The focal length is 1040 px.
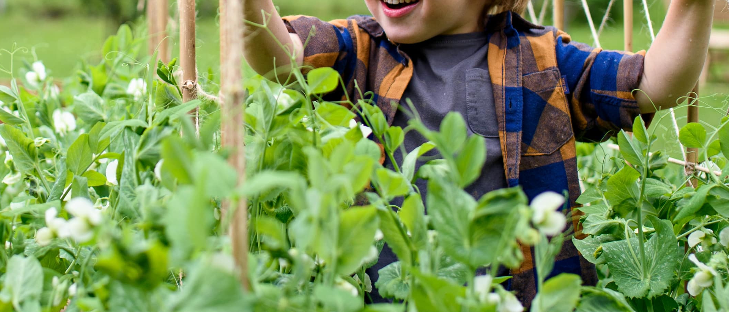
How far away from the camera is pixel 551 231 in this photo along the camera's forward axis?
0.96 m

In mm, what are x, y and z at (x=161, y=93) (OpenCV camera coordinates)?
(-308, -95, 1548)

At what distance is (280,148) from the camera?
113cm

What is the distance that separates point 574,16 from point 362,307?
8.86 metres

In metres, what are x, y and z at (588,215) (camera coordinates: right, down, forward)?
(0.31, 0.08, 1.55)

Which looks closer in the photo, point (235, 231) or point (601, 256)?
point (235, 231)

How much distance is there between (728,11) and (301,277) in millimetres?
1028

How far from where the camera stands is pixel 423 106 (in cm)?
155

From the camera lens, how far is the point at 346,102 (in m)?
1.53

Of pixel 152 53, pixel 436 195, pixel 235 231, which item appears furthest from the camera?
pixel 152 53

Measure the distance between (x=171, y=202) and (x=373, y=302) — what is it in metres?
0.78

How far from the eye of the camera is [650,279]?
4.38ft

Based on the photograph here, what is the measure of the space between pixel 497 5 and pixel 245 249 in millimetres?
905

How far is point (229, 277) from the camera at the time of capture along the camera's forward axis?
762 mm

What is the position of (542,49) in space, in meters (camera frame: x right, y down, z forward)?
(0.25, -0.15, 1.57)

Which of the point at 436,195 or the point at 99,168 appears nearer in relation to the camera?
the point at 436,195

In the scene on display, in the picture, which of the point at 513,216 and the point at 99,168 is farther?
the point at 99,168

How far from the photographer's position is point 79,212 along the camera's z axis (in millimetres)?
859

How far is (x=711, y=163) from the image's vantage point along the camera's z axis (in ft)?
5.11

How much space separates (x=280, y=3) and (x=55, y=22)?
2.28 meters

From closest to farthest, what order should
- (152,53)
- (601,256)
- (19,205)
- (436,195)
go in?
(436,195)
(19,205)
(601,256)
(152,53)

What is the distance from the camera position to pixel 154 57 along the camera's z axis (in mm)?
1637

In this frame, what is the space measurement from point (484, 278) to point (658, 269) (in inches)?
18.2
